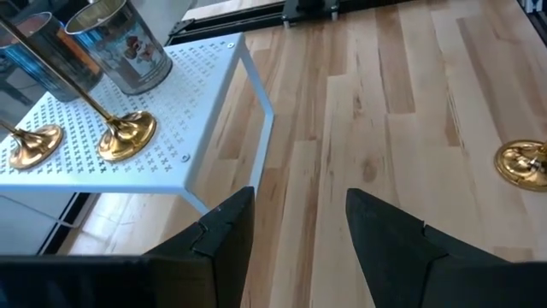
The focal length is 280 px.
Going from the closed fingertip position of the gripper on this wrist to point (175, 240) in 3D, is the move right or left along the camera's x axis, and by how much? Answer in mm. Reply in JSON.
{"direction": "left", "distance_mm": 34}

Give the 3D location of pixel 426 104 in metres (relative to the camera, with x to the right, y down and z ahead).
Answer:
(0.221, -0.076, 0.403)

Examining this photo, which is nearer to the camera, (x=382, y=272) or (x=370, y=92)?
(x=382, y=272)

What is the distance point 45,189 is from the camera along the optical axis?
290 millimetres

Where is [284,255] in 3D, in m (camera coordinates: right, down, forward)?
(0.011, 0.119, 0.333)

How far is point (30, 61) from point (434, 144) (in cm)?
52.3

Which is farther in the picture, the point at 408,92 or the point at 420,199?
the point at 408,92

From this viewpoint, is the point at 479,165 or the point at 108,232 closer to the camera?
the point at 479,165

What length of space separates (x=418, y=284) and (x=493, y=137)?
37.7 centimetres

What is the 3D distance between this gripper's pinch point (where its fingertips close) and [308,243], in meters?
0.241

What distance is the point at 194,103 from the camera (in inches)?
11.63

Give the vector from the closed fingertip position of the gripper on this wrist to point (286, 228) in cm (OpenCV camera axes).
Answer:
(0.4, 7.3, 24.2)

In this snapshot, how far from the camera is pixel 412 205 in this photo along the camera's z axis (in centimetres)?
32.5

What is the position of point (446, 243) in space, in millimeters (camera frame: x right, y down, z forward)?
(40, 20, 63)

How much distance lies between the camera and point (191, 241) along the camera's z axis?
0.214 ft

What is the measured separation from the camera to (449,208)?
31.1 centimetres

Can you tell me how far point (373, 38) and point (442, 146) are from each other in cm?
27.3

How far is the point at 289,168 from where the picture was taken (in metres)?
0.405

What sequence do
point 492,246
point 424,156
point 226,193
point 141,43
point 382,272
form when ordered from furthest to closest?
point 226,193 > point 424,156 > point 141,43 > point 492,246 > point 382,272

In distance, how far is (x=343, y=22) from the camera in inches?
23.02

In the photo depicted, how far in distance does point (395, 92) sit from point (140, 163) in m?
0.375

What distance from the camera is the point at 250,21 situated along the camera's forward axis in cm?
65.7

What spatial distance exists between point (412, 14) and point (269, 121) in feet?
1.174

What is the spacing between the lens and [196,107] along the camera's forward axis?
0.290 meters

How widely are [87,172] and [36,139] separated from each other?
0.110 metres

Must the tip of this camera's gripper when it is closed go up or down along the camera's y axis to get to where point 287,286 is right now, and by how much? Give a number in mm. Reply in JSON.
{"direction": "down", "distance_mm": 127}

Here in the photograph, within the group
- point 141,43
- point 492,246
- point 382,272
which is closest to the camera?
point 382,272
